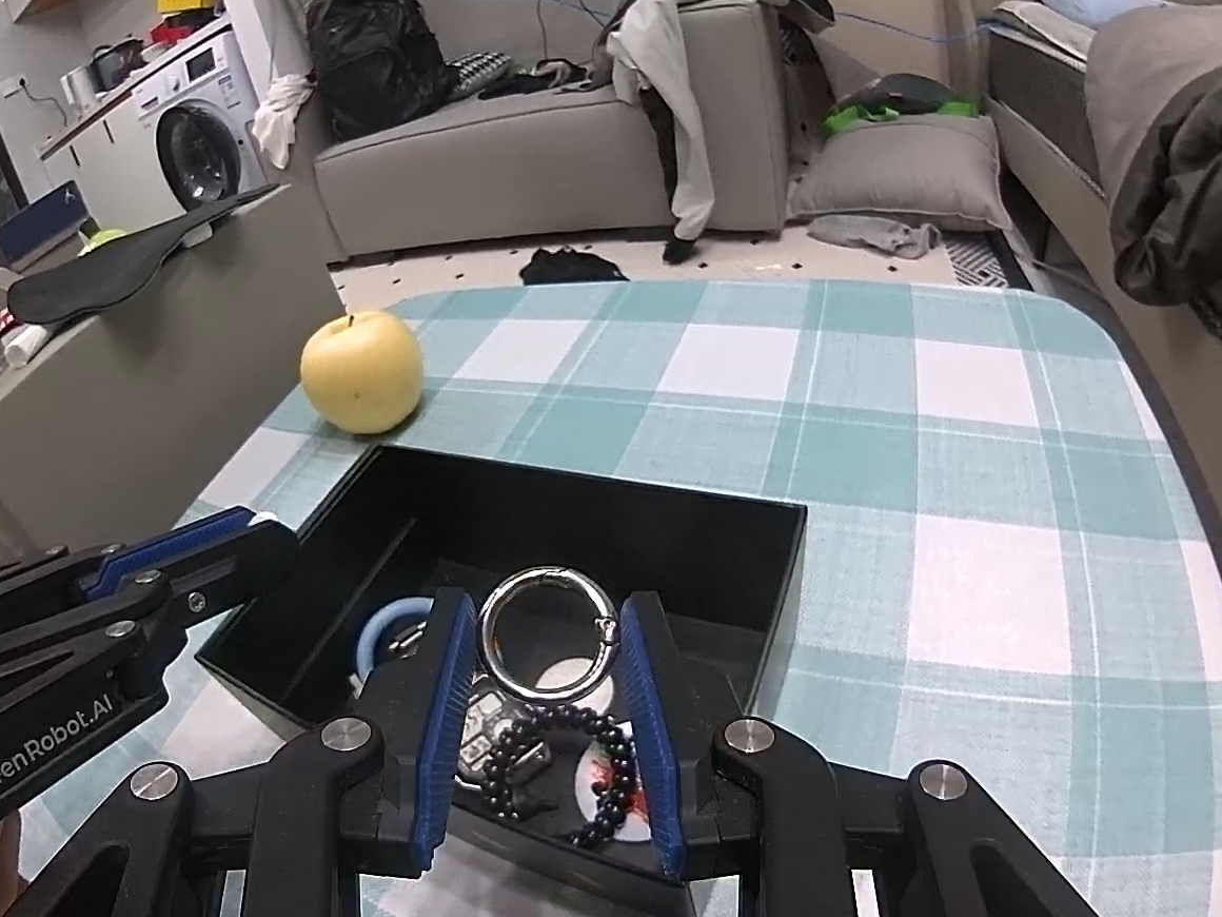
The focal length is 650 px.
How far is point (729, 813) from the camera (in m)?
0.067
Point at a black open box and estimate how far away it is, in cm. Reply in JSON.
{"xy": [593, 511], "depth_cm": 22.8}
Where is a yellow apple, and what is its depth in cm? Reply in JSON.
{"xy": [362, 369], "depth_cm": 35.8}
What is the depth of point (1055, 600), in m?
0.200
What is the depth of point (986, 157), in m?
1.065
